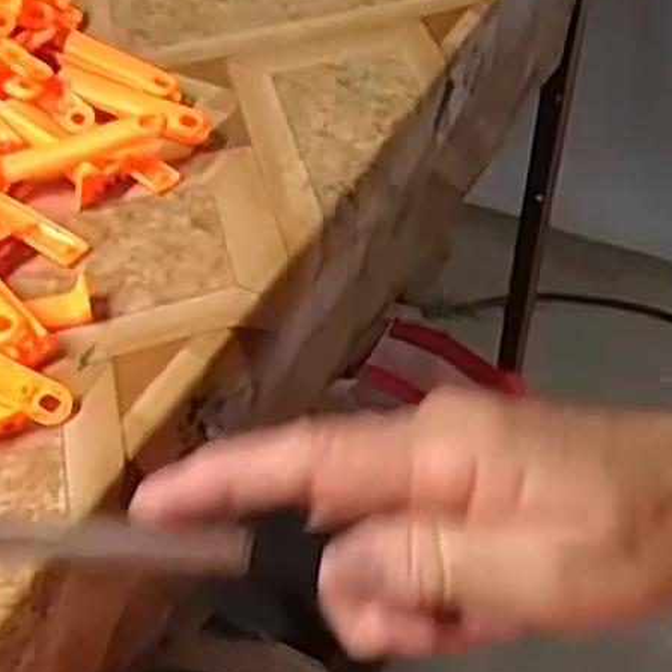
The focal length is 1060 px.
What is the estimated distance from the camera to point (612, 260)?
66.62 inches

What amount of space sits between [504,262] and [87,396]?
4.542 feet

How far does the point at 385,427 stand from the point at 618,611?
7.2cm

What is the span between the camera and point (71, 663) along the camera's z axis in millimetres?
337

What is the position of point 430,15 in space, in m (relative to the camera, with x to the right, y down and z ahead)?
(0.052, -0.174, 0.571)

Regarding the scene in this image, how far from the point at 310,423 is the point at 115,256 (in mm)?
177

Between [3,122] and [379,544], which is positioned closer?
[379,544]

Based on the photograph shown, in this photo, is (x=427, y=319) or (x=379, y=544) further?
(x=427, y=319)

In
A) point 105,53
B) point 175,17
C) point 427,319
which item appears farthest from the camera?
point 427,319

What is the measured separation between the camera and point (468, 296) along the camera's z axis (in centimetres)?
165.5

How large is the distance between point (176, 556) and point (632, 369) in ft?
4.494

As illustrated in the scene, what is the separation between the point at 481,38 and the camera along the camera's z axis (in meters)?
0.568

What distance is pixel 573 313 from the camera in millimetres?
1575

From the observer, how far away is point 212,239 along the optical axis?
1.410 ft

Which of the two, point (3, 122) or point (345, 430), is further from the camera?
point (3, 122)

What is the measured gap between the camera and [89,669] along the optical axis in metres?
0.346

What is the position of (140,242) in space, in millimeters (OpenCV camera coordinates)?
(-79, -38, 425)

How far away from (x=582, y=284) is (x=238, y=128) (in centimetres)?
119.6

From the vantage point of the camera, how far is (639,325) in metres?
1.561

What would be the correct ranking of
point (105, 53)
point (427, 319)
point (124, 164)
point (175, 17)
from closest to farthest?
point (124, 164) → point (105, 53) → point (175, 17) → point (427, 319)

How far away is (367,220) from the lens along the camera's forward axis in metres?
0.465

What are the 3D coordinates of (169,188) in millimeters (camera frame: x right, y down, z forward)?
(-72, -64, 455)

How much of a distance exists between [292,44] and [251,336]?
0.692ft
